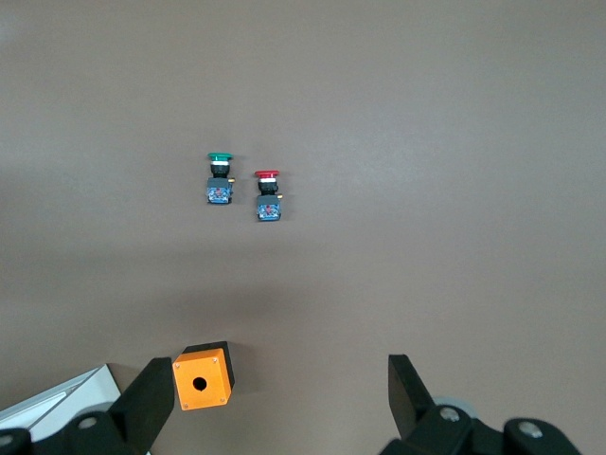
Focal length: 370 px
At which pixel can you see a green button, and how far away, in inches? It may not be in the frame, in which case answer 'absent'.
column 219, row 176, 22 in
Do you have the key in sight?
no
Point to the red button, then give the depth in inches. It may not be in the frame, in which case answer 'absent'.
column 267, row 194, 23 in
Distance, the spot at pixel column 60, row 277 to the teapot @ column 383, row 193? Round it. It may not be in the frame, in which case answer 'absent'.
absent
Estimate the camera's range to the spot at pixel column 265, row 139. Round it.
23 in
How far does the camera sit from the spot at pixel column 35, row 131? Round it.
23 in
